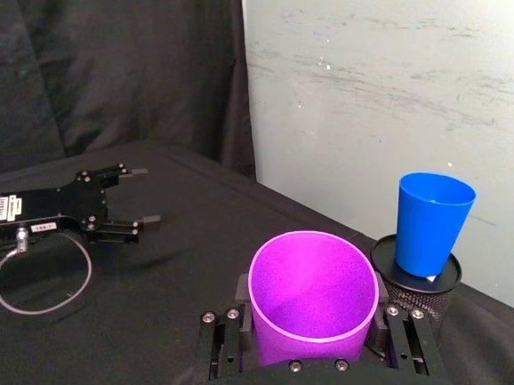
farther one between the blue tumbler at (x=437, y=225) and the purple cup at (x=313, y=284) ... the blue tumbler
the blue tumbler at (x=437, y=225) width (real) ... 5.1 centimeters
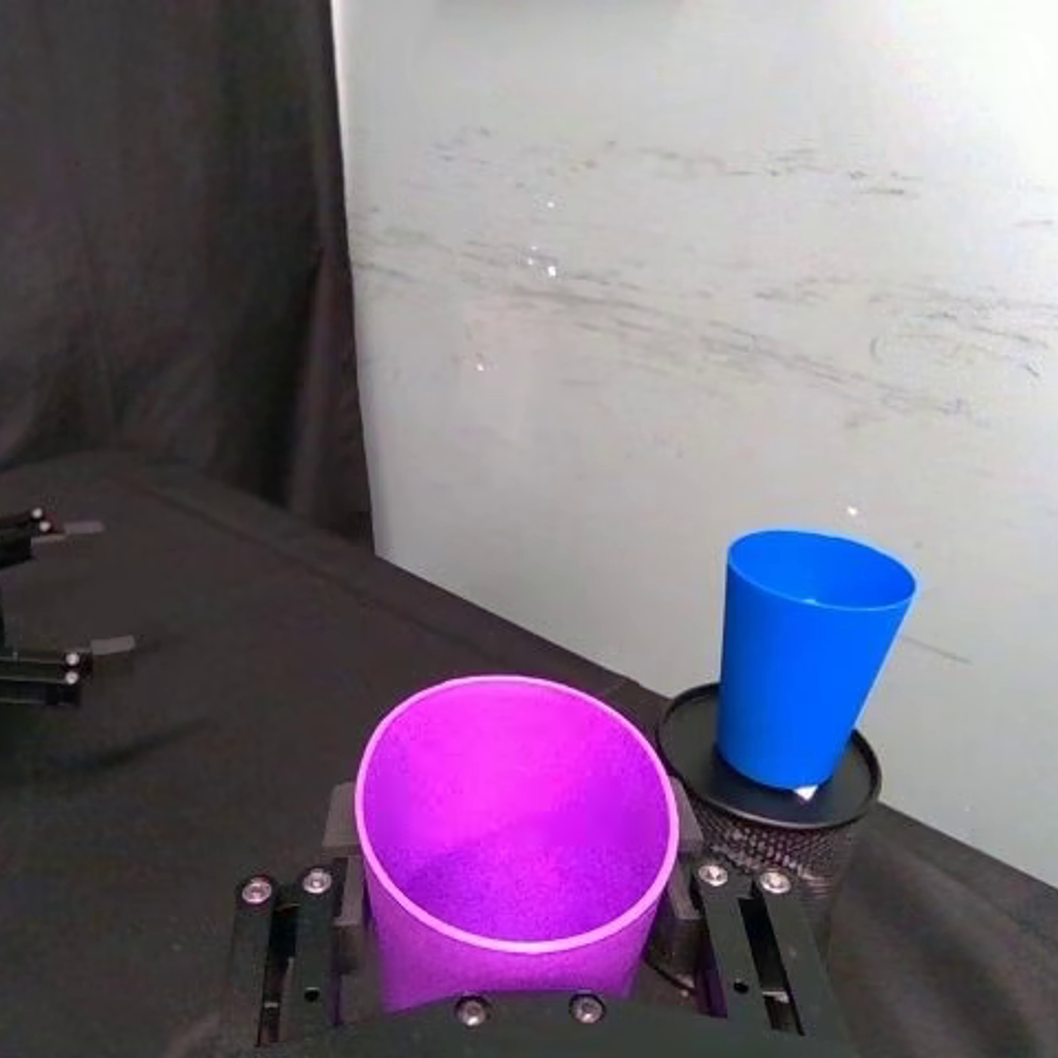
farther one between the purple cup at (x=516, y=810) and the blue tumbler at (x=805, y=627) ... the blue tumbler
